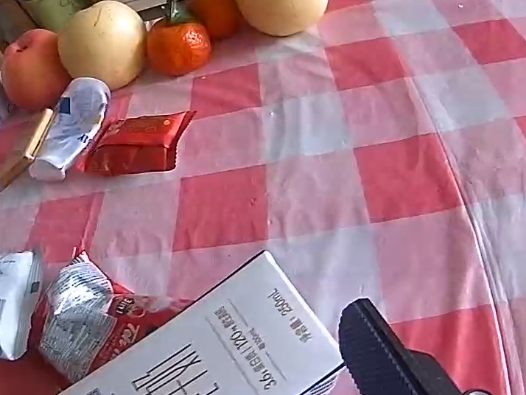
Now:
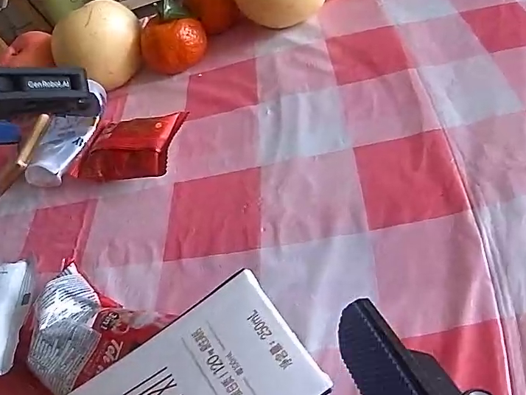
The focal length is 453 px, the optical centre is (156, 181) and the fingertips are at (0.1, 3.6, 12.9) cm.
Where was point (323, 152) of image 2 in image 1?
[325, 152]
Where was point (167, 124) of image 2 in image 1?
[175, 122]
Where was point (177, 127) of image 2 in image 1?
[185, 125]
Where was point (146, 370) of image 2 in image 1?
[170, 348]
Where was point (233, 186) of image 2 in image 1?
[240, 181]
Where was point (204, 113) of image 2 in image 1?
[209, 113]
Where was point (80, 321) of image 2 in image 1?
[95, 306]
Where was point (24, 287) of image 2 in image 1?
[33, 276]
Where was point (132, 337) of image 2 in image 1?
[148, 321]
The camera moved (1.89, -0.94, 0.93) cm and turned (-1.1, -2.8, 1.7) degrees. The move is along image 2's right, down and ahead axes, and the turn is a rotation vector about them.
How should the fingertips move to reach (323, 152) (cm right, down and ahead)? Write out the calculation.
In image 1: (325, 152)
Lens distortion: small
With the camera's turn undone = (325, 152) rotated by (1.1, 2.8, -1.7) degrees = (350, 137)
Parallax in x = 350 − 323 = 27 px
Pixels from centre = 350 − 156 = 194 px
Depth = (focal length × move right − pixels from centre × move ahead) ÷ parallax = (453 × 1.89 − 194 × 0.93) ÷ 27 = (856.17 − 180.42) ÷ 27 = 675.75 ÷ 27 = 25.0 cm
Right of the camera ≈ 9.7 cm
Down from the camera ≈ -1.7 cm
From the fingertips = (right, down, depth) − fingertips = (9.7, -1.7, 25.0) − (0.1, 3.6, 12.9) = (9.6, -5.3, 12.1) cm
Between the fingers? no
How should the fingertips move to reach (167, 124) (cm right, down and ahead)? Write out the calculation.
In image 1: (175, 122)
Lens distortion: small
With the camera's turn undone = (175, 122) rotated by (1.1, 2.8, -1.7) degrees = (195, 112)
Parallax in x = 195 − 167 = 28 px
Pixels from centre = 195 − 156 = 39 px
Depth = (focal length × move right − pixels from centre × move ahead) ÷ parallax = (453 × 1.89 − 39 × 0.93) ÷ 28 = (856.17 − 36.27) ÷ 28 = 819.9 ÷ 28 = 29.3 cm
Right of the camera = (x − centre x) × depth ÷ focal length = (167 − 156) × 29.3 ÷ 453 = 0.7 cm
Down from the camera = (y − centre y) × depth ÷ focal length = (124 − 181) × 29.3 ÷ 453 = -3.7 cm
From the fingertips = (right, down, depth) − fingertips = (0.7, -3.7, 29.3) − (0.1, 3.6, 12.9) = (0.6, -7.3, 16.4) cm
Between the fingers? no
